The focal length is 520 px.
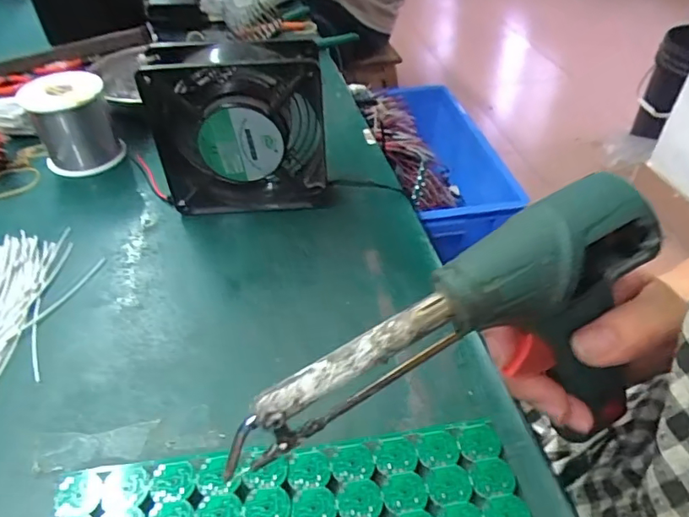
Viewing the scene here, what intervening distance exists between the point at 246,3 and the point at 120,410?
0.59 metres

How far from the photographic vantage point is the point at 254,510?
239 millimetres

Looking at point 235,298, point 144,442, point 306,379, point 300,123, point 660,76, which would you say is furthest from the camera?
point 660,76

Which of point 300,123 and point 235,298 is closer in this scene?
point 235,298

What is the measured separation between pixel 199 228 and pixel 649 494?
0.33 meters

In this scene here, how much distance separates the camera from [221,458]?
25.5 centimetres

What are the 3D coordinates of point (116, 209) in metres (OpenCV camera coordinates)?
(-0.185, -0.039, 0.421)

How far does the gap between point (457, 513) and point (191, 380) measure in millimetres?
159

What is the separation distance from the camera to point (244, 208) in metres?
0.42

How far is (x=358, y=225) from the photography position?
39.8 cm

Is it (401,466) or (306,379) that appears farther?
(401,466)

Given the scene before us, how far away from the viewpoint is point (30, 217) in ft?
1.36

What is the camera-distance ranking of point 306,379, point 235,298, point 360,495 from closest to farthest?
point 306,379 → point 360,495 → point 235,298

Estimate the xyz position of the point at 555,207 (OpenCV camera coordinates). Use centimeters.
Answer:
(8.2, -2.0, 20.2)

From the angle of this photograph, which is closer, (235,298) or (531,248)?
(531,248)

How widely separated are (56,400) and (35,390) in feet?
0.05

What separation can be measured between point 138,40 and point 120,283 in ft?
1.12

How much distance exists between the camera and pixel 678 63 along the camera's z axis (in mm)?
1660

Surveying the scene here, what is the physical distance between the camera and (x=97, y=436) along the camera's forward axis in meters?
0.28

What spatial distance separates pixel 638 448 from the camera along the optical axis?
0.29 metres

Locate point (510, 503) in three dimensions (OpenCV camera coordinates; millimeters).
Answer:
(77, 114, 243)

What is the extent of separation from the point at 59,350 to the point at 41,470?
0.08 meters

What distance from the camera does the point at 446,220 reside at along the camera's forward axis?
0.94 meters
